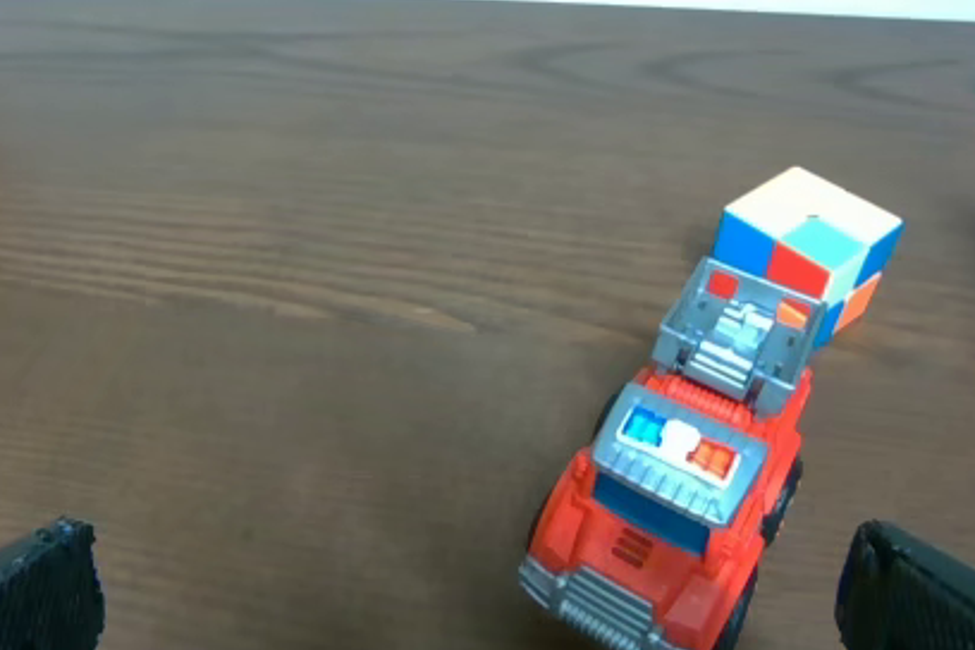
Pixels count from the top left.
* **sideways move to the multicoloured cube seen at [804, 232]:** Right: 132 millimeters.
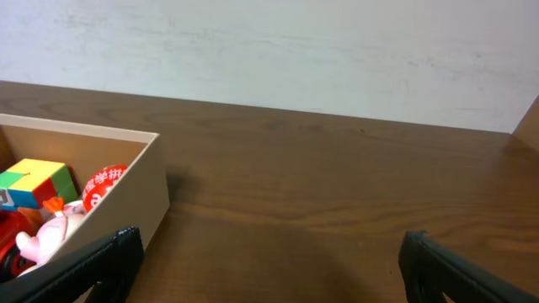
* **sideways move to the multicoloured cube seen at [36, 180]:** Left: 242 millimeters.
